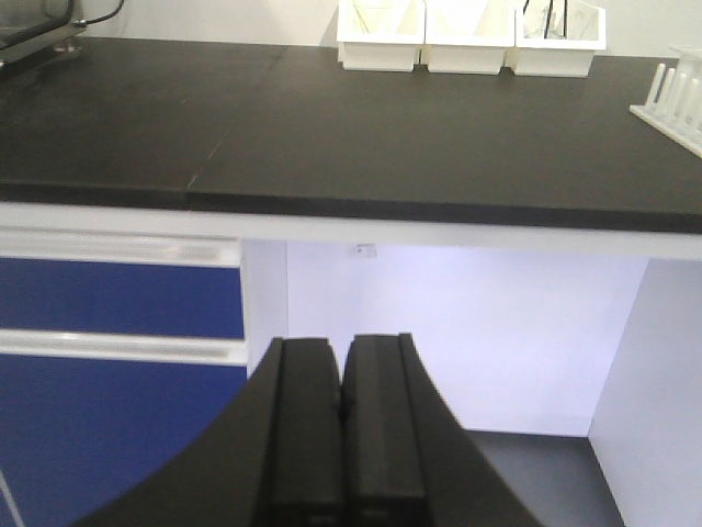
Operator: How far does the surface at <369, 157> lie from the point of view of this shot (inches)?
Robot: ~25.1 in
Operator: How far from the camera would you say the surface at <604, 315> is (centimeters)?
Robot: ~100.6 cm
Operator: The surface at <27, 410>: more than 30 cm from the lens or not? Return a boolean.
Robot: true
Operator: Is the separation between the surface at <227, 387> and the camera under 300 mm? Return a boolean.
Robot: false
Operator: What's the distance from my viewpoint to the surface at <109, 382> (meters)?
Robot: ~0.701 m
